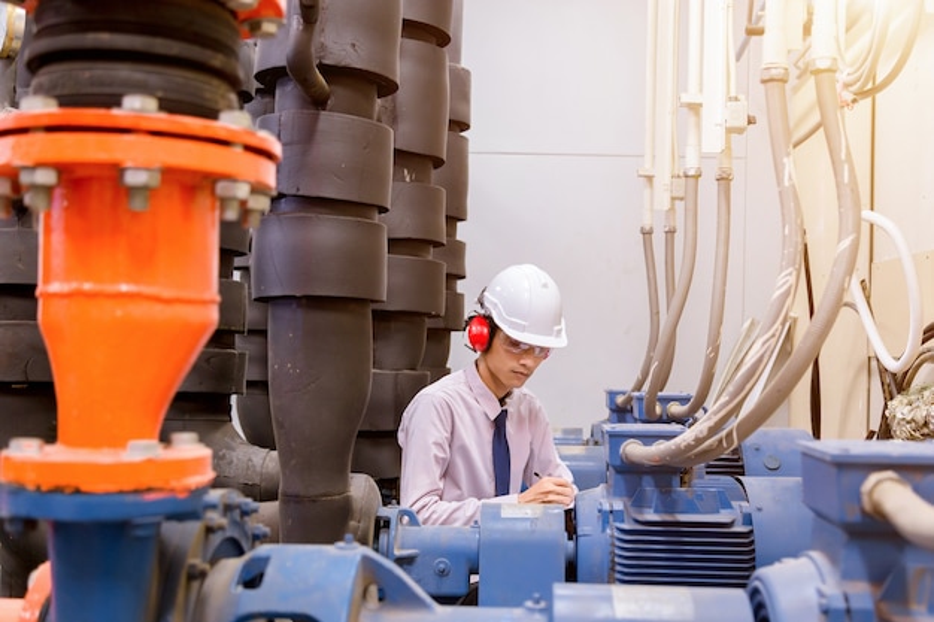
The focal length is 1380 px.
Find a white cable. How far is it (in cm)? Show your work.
Location: (912, 302)
Opposite edges: (887, 218), (897, 372)
Size in the image = sqrt((897 - 887)^2 + (372 - 218)^2) = 154 px
Actual size ≈ 44.1 cm
Depth = focal length * actual size / size in the image = 1380 * 44.1 / 154 = 395.2 cm
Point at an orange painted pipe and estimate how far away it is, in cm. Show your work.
Location: (126, 303)
Opposite edges: (105, 446), (164, 175)
Size in the image = sqrt((164 - 105)^2 + (446 - 175)^2) = 277 px
Actual size ≈ 40.3 cm
Depth = focal length * actual size / size in the image = 1380 * 40.3 / 277 = 200.8 cm
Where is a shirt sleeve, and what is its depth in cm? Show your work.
Location: (430, 464)
Opposite edges: (418, 396), (440, 524)
Size in the image = sqrt((440 - 418)^2 + (524 - 396)^2) = 130 px
Actual size ≈ 37.1 cm
Depth = focal length * actual size / size in the image = 1380 * 37.1 / 130 = 393.8 cm
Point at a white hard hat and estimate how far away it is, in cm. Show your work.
Location: (525, 306)
Opposite edges: (496, 276), (566, 345)
Size in the image = sqrt((566 - 496)^2 + (345 - 276)^2) = 98 px
Actual size ≈ 29.2 cm
Depth = focal length * actual size / size in the image = 1380 * 29.2 / 98 = 411.2 cm
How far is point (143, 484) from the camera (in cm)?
197.5
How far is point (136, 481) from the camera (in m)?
1.97
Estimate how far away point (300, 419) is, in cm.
296.3
